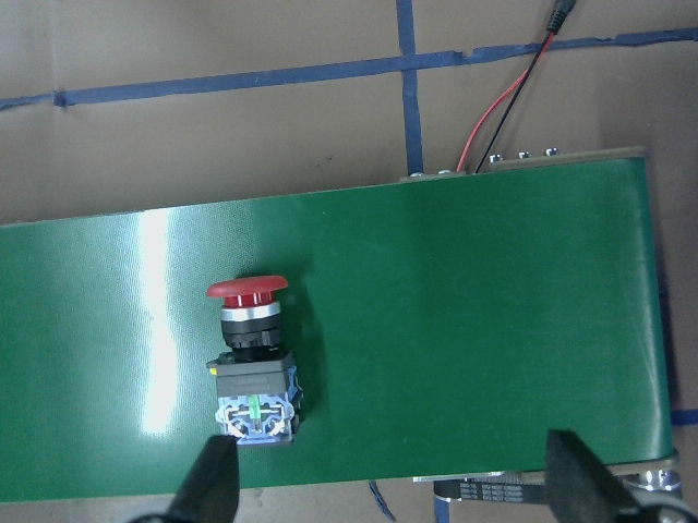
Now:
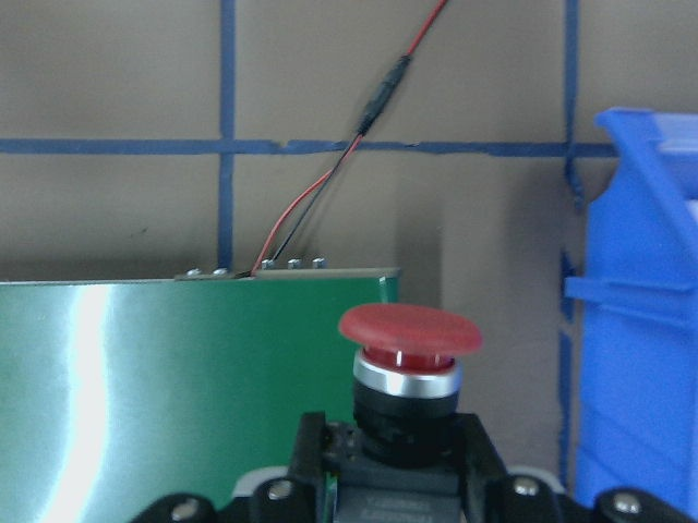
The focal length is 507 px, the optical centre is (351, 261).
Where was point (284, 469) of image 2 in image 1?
on the gripper
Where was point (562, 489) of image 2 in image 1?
on the gripper
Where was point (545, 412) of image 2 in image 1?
out of view
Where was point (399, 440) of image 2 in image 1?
moved
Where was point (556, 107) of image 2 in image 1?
out of view
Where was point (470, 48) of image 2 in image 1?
out of view
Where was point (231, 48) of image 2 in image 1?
out of view
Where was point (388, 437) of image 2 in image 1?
moved
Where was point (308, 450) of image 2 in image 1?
on the gripper
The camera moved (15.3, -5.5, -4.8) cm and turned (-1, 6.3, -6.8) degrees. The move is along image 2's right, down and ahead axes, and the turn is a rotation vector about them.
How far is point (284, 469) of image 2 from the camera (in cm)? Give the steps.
In image 1: it moves with the camera, so can't triangulate
Depth ≈ 12.6 cm
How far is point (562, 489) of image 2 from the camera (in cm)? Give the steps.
In image 1: it moves with the camera, so can't triangulate
Depth ≈ 11.6 cm
